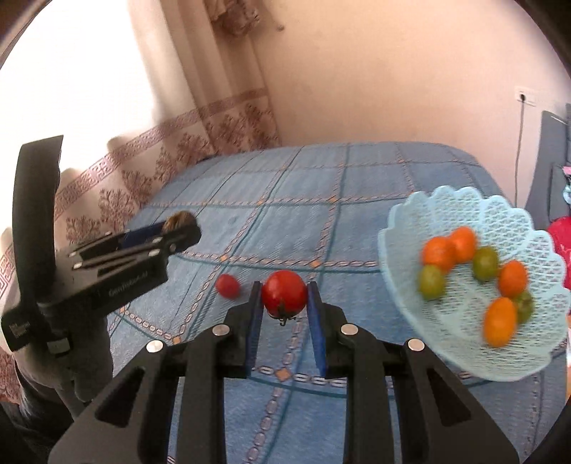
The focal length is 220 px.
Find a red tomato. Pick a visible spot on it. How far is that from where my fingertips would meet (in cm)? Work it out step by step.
Where the fingertips would meet: pixel (284, 294), depth ≈ 12.9 cm
Red tomato: pixel (284, 294), depth ≈ 10.9 cm
Forward = object depth - fingertip depth = 10.9 - 12.9 = -2.0 cm
Right of the fingertips ≈ 0.0 cm
Down from the fingertips ≈ -0.5 cm
Distance = √(forward² + right² + down²) = √((-2.0)² + 0.0² + (-0.5)²) = 2.1 cm
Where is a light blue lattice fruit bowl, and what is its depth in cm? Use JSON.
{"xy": [463, 214], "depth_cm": 19.0}
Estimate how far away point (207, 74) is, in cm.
64.9
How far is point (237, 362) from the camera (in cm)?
6.5
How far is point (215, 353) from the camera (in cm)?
6.5
